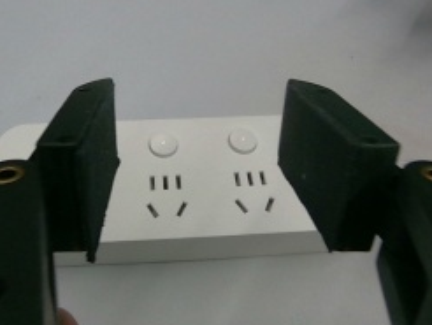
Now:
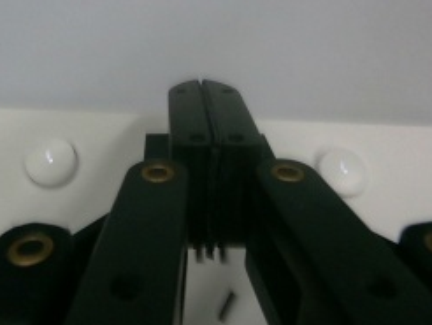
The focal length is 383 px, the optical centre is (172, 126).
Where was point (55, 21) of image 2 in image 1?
[72, 87]
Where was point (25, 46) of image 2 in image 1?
[54, 102]
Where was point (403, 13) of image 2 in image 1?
[285, 66]
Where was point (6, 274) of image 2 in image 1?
on the gripper
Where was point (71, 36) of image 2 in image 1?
hidden
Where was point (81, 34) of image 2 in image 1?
hidden
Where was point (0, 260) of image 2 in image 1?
on the gripper
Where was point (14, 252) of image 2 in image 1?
on the gripper
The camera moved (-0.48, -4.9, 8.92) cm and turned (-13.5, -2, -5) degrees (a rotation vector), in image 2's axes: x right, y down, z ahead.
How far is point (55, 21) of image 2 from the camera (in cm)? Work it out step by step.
In image 1: (72, 87)
Lens distortion: small
With the camera's turn undone = (72, 87) rotated by (13.5, 2, 5) degrees = (89, -16)
Shift in y = -16 − 21 = -37 px
Pixels from centre = -16 − 126 = -142 px
Depth = (focal length × move down − pixels from centre × move ahead) ÷ shift = (383 × (-4.9) − (-142) × 8.92) ÷ (-37) = (-1876.7 − (-1266.64)) ÷ (-37) = -610.06 ÷ (-37) = 16.5 cm
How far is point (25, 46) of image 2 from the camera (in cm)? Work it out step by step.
In image 1: (54, 102)
Lens distortion: small
With the camera's turn undone = (54, 102) rotated by (13.5, 2, 5) degrees = (70, -1)
Shift in y = -1 − 46 = -47 px
Pixels from centre = -1 − 126 = -127 px
Depth = (focal length × move down − pixels from centre × move ahead) ÷ shift = (383 × (-4.9) − (-127) × 8.92) ÷ (-47) = (-1876.7 − (-1132.84)) ÷ (-47) = -743.86 ÷ (-47) = 15.8 cm
